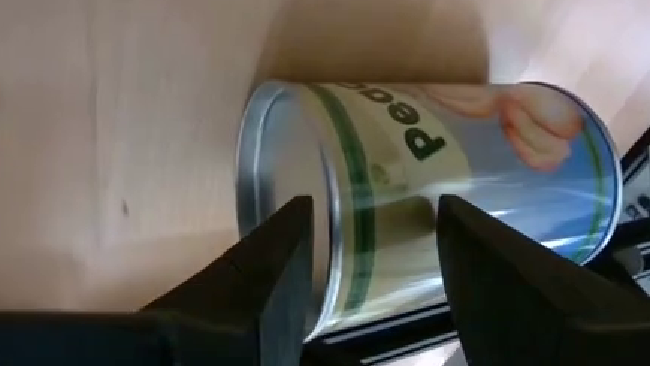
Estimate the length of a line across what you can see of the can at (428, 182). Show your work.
True span: about 5.9 cm
Edges: (428, 304), (429, 85)
Span in the image = sqrt((429 - 428)^2 + (304 - 85)^2) = 219 px
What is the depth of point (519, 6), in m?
0.163
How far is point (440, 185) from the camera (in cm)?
11.6
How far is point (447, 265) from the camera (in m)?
0.097
